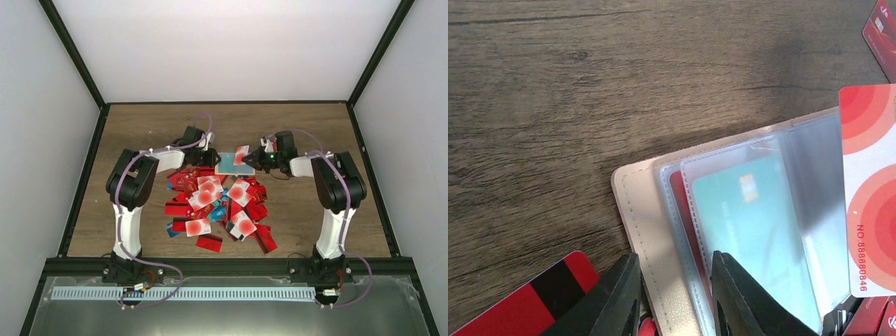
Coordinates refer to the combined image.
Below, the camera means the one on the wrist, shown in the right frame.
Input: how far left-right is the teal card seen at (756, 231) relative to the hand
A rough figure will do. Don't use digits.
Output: right thirty-four millimetres
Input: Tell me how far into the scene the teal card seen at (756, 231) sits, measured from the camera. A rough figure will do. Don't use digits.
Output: one hundred seventeen millimetres
